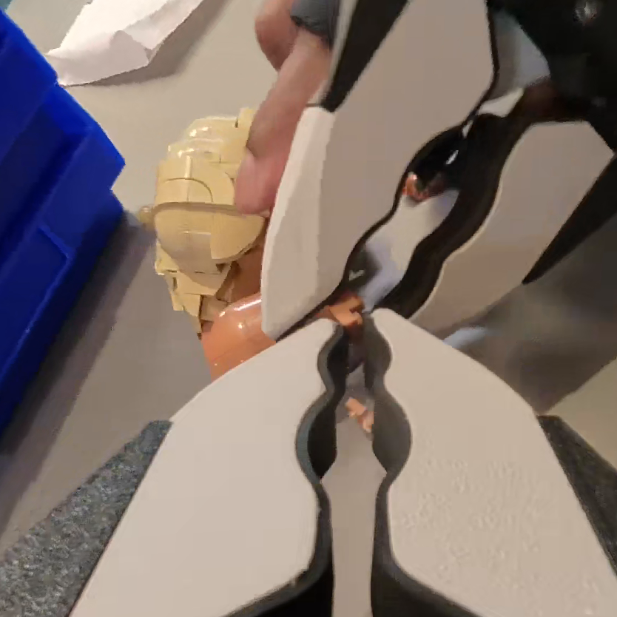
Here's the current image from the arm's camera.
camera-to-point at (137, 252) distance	330 millimeters.
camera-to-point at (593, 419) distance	181 millimeters.
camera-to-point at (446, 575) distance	66 millimeters.
